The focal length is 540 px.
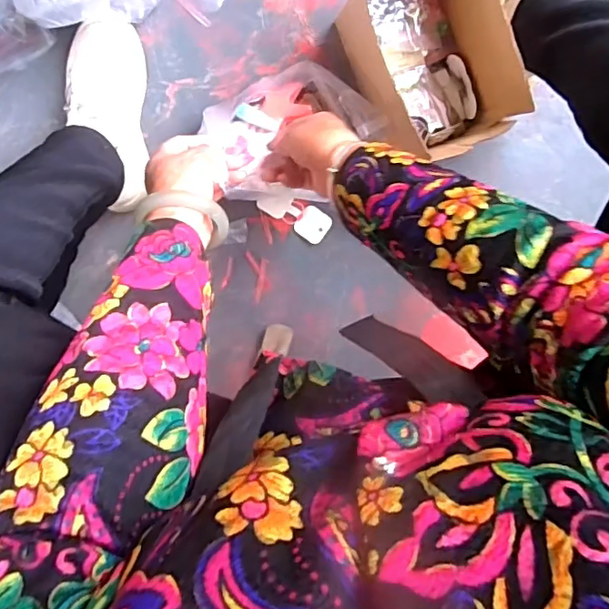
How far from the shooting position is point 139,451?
0.310 meters

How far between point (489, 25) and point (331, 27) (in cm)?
20.7

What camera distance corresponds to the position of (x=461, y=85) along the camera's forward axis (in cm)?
59.6

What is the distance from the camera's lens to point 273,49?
635 mm

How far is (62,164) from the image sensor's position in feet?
1.615

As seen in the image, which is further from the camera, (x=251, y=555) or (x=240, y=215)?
(x=240, y=215)

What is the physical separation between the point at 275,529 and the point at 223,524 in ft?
0.066

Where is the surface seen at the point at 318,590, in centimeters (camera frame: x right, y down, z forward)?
(0.3, 8.7, 20.3)

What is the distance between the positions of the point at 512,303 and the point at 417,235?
3.01 inches

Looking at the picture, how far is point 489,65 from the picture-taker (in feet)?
1.738

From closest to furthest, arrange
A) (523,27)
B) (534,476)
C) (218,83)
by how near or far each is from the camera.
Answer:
(534,476) → (523,27) → (218,83)

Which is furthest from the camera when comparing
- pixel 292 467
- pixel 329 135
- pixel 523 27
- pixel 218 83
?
pixel 218 83

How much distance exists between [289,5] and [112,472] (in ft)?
1.850

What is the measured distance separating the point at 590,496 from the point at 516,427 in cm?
3.7

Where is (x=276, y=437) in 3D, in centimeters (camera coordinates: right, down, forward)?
(-1.9, 7.6, 36.7)

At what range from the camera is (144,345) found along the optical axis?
0.339 metres

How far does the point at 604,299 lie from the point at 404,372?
0.117 meters

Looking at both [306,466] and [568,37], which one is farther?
[568,37]

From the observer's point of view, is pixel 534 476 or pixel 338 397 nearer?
pixel 534 476

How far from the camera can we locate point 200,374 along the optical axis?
0.368 metres

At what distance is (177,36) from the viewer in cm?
62.5

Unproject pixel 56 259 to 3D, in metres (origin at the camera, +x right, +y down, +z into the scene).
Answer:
(-0.207, -0.041, 0.443)

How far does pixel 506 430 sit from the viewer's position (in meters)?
0.234
